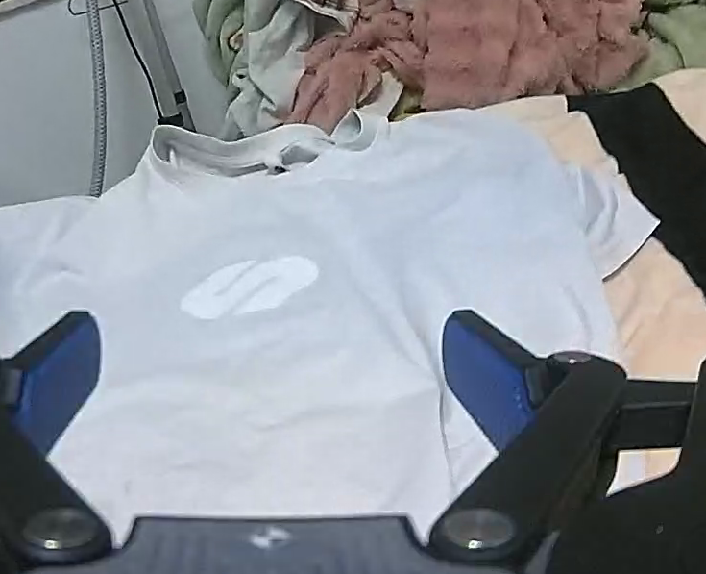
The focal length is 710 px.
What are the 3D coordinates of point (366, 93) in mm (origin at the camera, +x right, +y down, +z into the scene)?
(25, -328, 1187)

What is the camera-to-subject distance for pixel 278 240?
0.552 meters

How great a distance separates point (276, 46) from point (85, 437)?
0.976 meters

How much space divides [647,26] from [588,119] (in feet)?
2.369

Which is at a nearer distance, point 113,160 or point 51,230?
point 51,230

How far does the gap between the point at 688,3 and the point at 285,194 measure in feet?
3.218

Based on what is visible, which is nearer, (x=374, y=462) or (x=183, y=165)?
(x=374, y=462)

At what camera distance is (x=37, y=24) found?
160.3 centimetres

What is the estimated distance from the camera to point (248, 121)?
127.2cm

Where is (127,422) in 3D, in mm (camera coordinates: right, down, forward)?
(-130, 84, 404)

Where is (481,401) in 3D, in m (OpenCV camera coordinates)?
(0.022, 0.020, 0.121)

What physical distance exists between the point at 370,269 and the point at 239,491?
0.648 feet

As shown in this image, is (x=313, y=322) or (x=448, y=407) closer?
(x=448, y=407)

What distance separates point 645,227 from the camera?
488 millimetres

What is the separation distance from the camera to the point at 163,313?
49.8cm

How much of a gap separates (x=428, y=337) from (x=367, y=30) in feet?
2.915

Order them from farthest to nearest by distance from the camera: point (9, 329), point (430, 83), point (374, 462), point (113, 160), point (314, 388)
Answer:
point (113, 160) → point (430, 83) → point (9, 329) → point (314, 388) → point (374, 462)

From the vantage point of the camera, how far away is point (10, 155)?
5.769 ft

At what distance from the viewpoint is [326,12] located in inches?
44.71

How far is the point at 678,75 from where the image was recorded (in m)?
0.632

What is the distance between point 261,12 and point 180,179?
27.45 inches

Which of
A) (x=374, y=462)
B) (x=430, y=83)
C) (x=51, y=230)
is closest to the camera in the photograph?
(x=374, y=462)

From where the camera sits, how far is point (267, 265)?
1.727 ft
